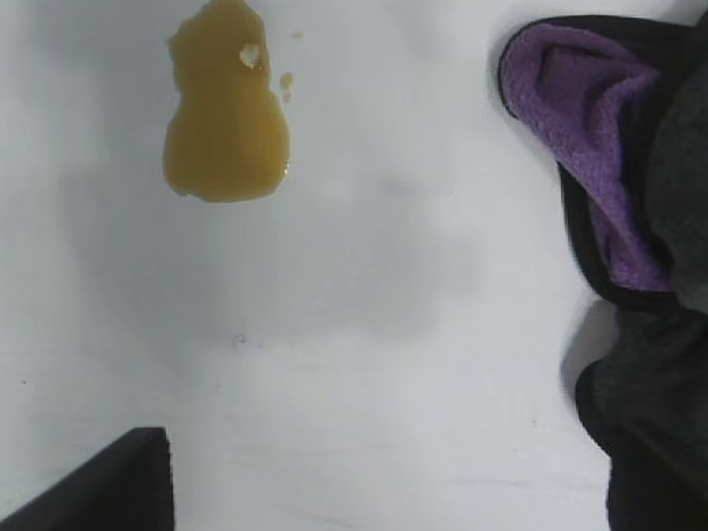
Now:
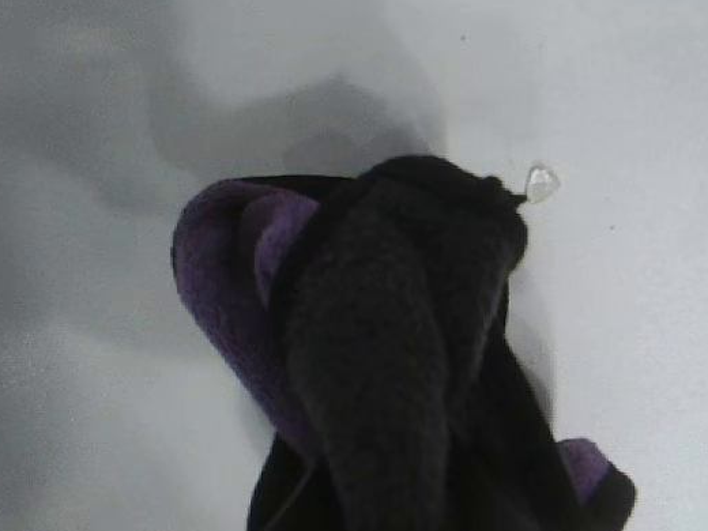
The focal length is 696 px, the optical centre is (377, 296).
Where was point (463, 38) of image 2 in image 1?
out of view
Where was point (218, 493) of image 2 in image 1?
[479, 304]
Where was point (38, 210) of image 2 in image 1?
[371, 64]
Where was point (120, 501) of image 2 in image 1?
[396, 307]
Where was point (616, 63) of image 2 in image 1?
out of view
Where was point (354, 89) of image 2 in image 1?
out of view
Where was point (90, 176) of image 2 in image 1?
[416, 38]
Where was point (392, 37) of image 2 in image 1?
out of view
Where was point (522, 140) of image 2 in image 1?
out of view
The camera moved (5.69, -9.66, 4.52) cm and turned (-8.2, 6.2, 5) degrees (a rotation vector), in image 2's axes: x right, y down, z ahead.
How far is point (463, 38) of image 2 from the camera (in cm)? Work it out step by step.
Match in image 1: out of view, so can't triangulate
Depth by eye ≈ 17.9 cm
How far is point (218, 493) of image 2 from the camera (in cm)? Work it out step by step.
Match in image 1: (479, 304)
Lens distortion: small
Corrected for the turn = (479, 304) rotated by (8.2, -6.2, -5) degrees = (399, 199)
Disparity in y = 199 - 493 = -294 px
Pixels from centre = 199 - 296 = -97 px
Depth = (focal length * move down - pixels from centre * move ahead) / disparity = (696 * (-9.66) - (-97) * 4.52) / (-294) = (-6723.36 - (-438.44)) / (-294) = -6284.92 / (-294) = 21.4 cm
